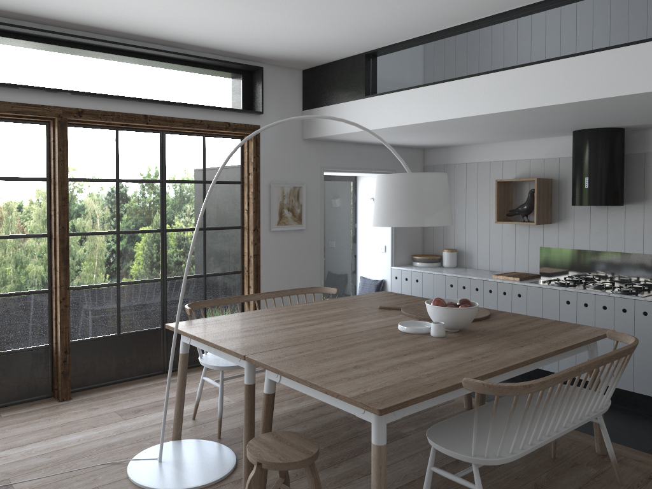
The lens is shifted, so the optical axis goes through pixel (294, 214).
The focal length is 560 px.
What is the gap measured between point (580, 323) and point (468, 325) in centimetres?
192

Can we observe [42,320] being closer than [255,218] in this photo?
Yes

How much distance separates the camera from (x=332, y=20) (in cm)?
411

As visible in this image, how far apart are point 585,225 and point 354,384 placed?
12.9 ft

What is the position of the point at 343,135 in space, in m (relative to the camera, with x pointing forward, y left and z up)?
(5.37, -0.47, 0.75)

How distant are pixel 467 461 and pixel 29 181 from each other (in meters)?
3.58

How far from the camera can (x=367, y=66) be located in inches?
197

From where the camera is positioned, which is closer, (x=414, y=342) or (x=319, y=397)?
(x=319, y=397)

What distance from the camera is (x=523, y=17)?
3893 millimetres

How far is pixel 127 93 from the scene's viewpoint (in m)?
4.70

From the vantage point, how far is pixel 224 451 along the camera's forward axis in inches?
135

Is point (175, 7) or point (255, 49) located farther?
point (255, 49)

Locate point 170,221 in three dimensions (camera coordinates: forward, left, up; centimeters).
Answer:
(500, 109, -7)

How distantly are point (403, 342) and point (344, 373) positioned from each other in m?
0.65

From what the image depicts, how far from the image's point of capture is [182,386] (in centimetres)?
357

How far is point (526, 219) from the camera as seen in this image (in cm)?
583

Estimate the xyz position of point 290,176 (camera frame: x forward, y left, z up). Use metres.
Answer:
(5.62, 0.03, 0.38)

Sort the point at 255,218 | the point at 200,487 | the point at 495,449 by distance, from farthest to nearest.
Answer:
1. the point at 255,218
2. the point at 200,487
3. the point at 495,449

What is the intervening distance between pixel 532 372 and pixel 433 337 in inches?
101

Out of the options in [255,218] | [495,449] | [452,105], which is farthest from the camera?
[255,218]

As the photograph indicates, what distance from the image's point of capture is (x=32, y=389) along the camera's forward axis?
4.32 metres

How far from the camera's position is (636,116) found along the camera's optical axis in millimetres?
4178

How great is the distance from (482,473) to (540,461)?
0.41 meters
